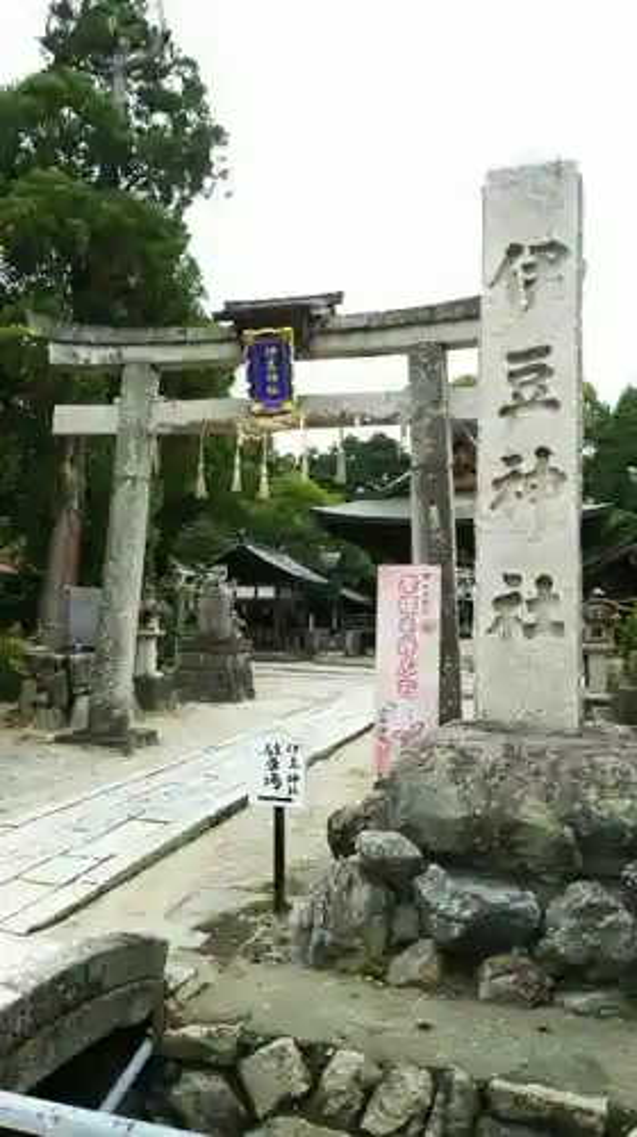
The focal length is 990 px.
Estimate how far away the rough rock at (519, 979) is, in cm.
445.7
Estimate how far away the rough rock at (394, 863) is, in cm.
480.9
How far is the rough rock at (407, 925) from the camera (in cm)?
479.7
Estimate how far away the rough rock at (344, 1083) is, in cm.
377.9
